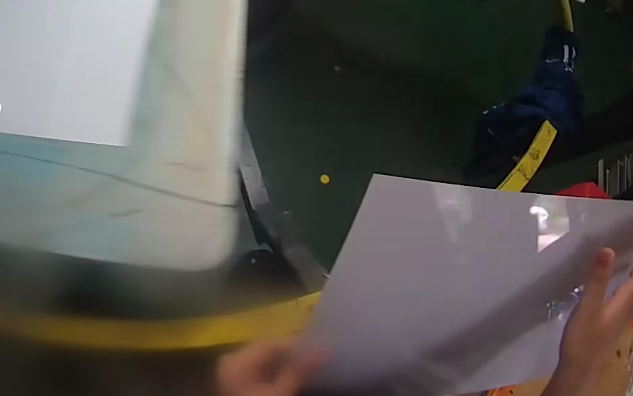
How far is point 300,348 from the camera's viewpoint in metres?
0.28

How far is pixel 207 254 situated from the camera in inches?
16.16

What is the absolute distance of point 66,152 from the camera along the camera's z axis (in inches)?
15.18

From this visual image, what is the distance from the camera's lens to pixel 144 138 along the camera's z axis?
436 mm

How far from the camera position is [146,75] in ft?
1.53

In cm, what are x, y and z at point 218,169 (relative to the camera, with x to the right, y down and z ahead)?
(-10.7, -3.0, 44.7)

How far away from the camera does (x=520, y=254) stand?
27.7 cm

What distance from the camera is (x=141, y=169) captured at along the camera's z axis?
0.42 metres

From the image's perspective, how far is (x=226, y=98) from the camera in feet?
1.59

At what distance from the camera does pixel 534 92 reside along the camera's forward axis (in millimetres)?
885
